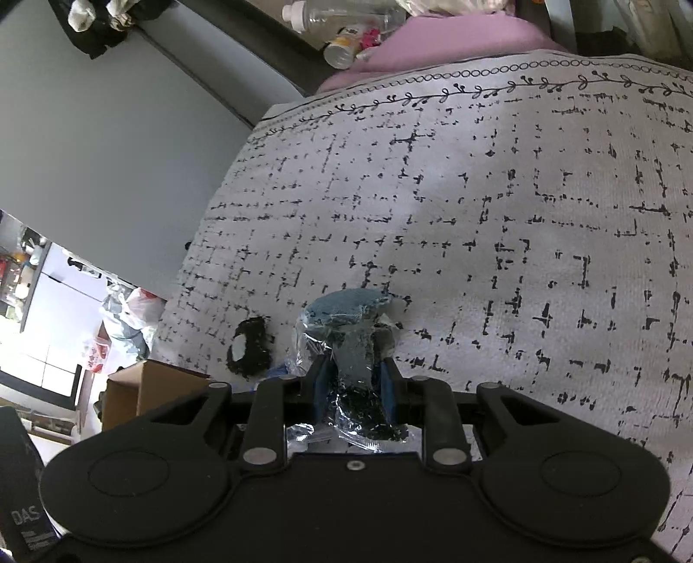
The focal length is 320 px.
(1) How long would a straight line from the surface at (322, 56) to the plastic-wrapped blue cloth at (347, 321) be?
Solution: around 58.1 centimeters
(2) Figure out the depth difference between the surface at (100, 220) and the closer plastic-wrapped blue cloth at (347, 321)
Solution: around 80.8 centimeters
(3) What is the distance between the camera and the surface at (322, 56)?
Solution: around 50.7 centimeters
